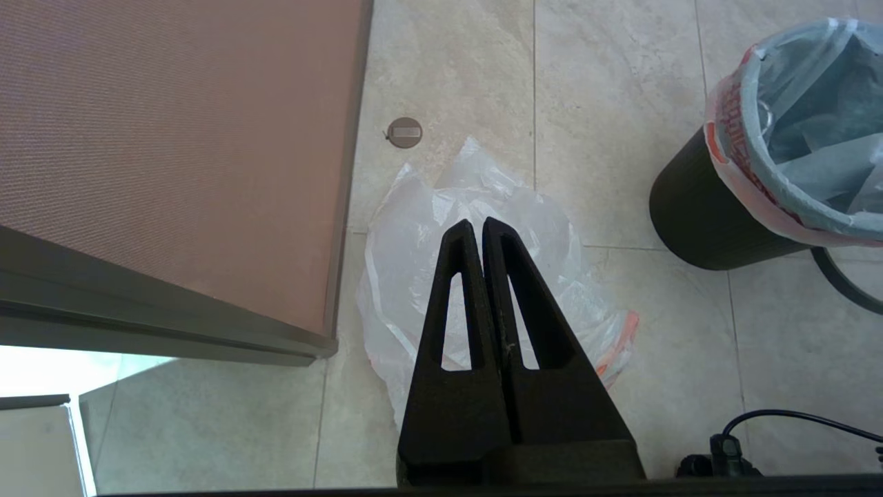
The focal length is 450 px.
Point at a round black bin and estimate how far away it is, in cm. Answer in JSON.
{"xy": [706, 226], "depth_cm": 64.0}
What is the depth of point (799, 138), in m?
0.621
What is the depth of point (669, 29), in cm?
90.1
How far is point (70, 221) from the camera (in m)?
0.183
